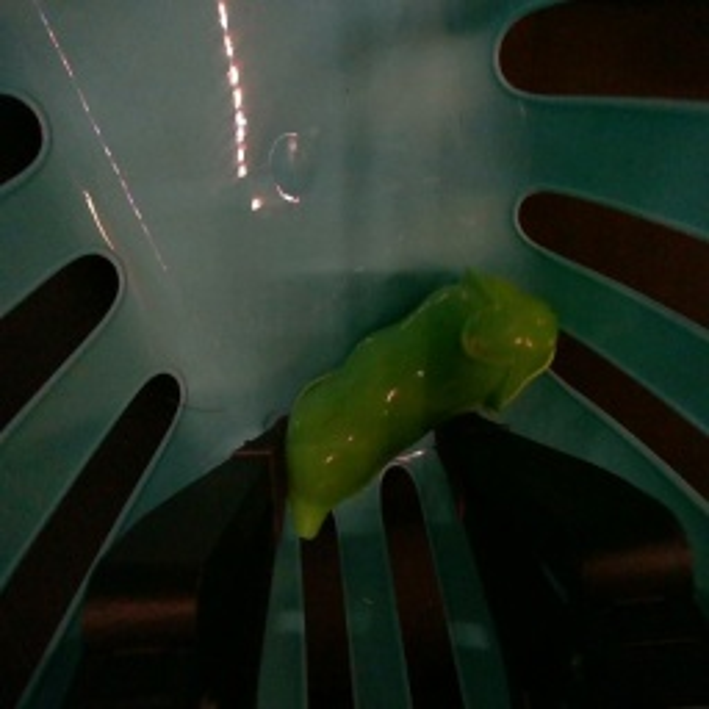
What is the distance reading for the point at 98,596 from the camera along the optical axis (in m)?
0.069

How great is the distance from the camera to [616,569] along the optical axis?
0.235ft

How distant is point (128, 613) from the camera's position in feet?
0.225

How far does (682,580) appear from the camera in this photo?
72 mm

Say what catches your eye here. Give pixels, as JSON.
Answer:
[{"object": "peas", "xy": [416, 397]}, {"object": "teal basket", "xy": [333, 170]}]

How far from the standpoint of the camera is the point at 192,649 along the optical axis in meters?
0.068
